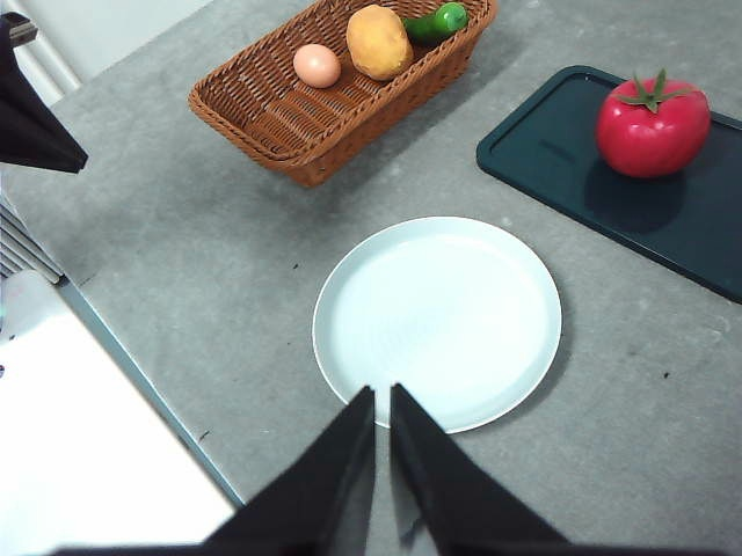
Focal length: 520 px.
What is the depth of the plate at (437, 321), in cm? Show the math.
Physical span ≈ 18.6 cm
Edge pixels: (315, 307), (560, 338)
Apparent span = √((560 - 315)² + (338 - 307)²) = 247 px
Depth = focal length × physical span / apparent span = 520 × 18.6 / 247 = 39.2 cm
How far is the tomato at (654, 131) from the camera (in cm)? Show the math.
Physical span ≈ 7.6 cm
Edge pixels: (641, 81), (666, 175)
Apparent span = √((666 - 641)² + (175 - 81)²) = 97 px
Depth = focal length × physical span / apparent span = 520 × 7.6 / 97 = 40.7 cm
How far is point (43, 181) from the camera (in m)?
0.625
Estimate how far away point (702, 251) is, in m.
0.390
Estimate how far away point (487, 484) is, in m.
0.079
